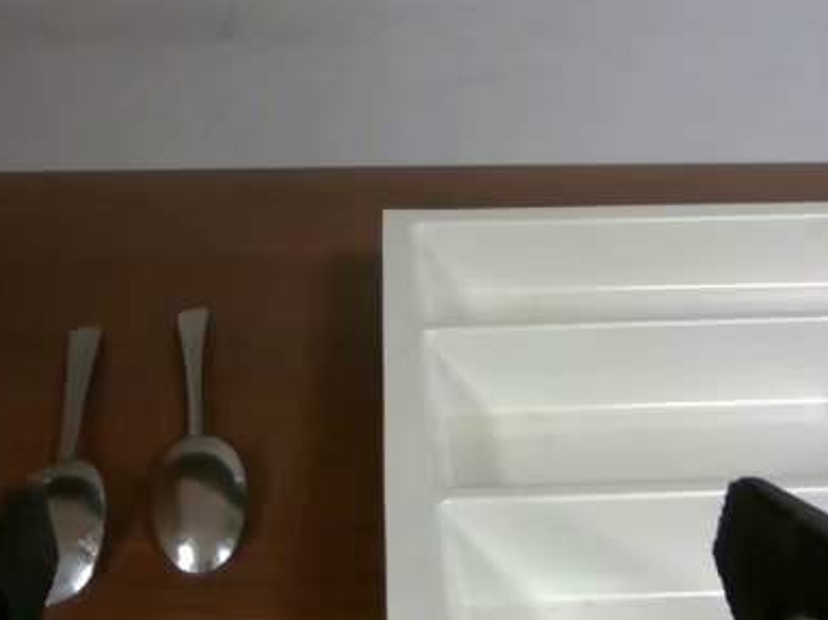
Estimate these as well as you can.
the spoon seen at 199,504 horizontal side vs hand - left
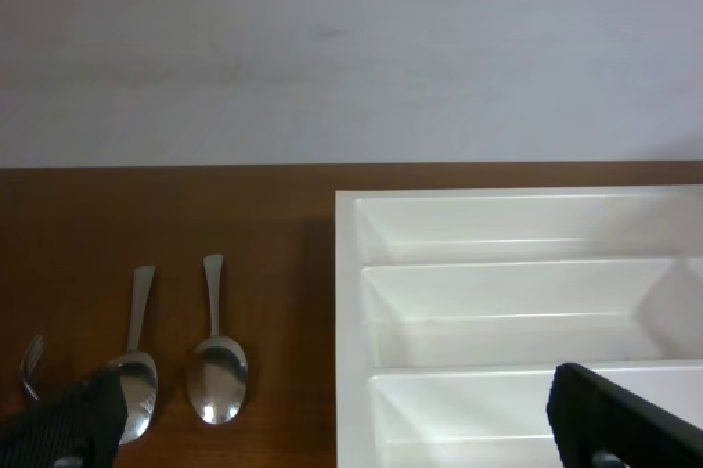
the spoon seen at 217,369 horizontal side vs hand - left
